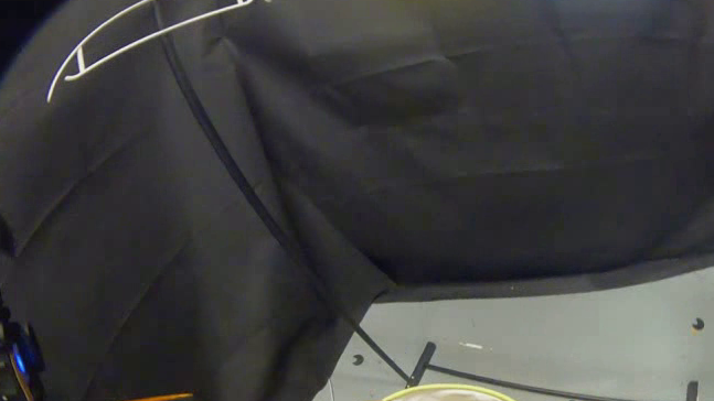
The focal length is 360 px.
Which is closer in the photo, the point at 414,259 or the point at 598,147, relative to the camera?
the point at 598,147

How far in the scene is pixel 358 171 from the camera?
1.067 m

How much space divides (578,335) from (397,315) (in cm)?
75.2

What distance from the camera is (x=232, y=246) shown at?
120.0cm

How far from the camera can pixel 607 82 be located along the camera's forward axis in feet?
2.084

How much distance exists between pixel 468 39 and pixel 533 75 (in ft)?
0.598

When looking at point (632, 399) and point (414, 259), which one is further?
point (414, 259)

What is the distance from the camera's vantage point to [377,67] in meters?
0.850

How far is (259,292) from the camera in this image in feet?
4.175

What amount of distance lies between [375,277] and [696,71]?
134.0cm

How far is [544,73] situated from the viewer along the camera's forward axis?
696 mm

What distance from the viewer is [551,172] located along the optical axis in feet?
2.762

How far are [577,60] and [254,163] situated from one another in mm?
979

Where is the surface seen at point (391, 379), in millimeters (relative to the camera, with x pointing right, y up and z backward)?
(92, -776, -1202)

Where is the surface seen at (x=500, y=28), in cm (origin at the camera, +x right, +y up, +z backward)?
(27.5, 46.5, -67.4)

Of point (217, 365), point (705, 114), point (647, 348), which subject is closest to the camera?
point (705, 114)

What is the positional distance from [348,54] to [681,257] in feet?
4.244

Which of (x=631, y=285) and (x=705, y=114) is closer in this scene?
(x=705, y=114)

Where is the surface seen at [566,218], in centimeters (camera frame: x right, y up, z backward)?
(61.6, -4.5, -91.4)

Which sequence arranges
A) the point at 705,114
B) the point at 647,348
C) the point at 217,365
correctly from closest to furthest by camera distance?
the point at 705,114 < the point at 647,348 < the point at 217,365

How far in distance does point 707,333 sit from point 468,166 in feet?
3.285

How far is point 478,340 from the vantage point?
3.675 ft

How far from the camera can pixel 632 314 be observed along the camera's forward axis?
84.2 cm
